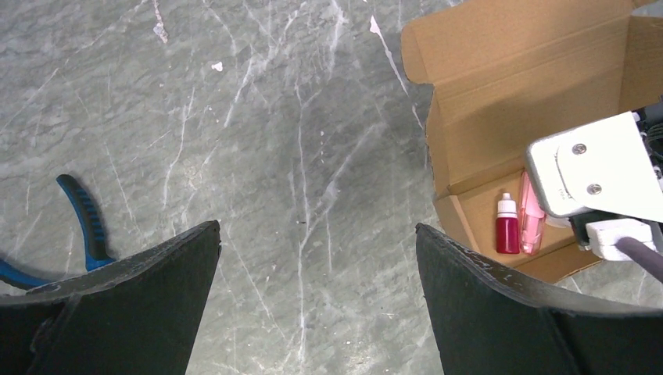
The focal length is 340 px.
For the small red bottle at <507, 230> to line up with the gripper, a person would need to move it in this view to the left.
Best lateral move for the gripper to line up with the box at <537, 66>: right.
